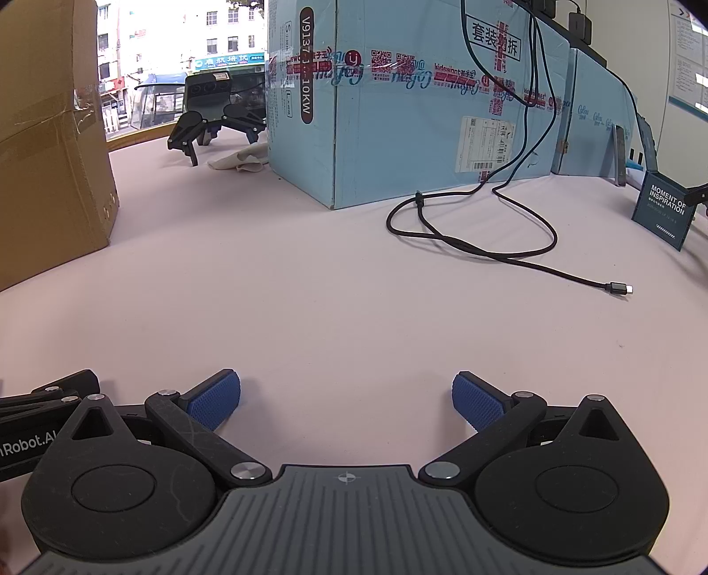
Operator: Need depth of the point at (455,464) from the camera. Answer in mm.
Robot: Approx. 59 millimeters
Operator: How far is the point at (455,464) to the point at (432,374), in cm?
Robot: Approx. 10.8 centimeters
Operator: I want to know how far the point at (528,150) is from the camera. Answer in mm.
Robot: Approx. 438 millimeters
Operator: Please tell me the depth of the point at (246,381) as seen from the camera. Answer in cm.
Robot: Approx. 15.8 centimeters
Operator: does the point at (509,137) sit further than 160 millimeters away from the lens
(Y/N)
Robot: Y
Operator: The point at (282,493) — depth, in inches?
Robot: Approx. 2.0 inches
